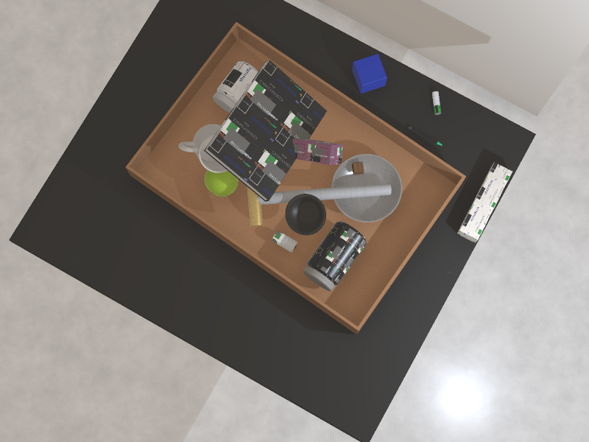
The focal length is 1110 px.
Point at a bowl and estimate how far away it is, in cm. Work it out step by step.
Pixel: (305, 214)
Edges: (285, 214), (325, 214)
Apparent span = 325 - 285 = 40 px
Actual span ≈ 8.5 cm
Distance = focal length * actual span / apparent span = 1110 * 8.5 / 40 = 235.9 cm
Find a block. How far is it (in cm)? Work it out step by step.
Pixel: (369, 74)
Edges: (364, 58), (374, 88)
Apparent span = sqrt((374 - 364)^2 + (88 - 58)^2) = 32 px
Actual span ≈ 6.9 cm
Distance = focal length * actual span / apparent span = 1110 * 6.9 / 32 = 239.3 cm
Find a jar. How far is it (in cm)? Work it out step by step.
Pixel: (234, 85)
Edges: (220, 105), (248, 64)
Apparent span = sqrt((248 - 220)^2 + (105 - 64)^2) = 50 px
Actual span ≈ 10.8 cm
Distance = focal length * actual span / apparent span = 1110 * 10.8 / 50 = 239.8 cm
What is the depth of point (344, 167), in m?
2.396
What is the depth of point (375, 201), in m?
2.402
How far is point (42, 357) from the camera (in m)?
2.963
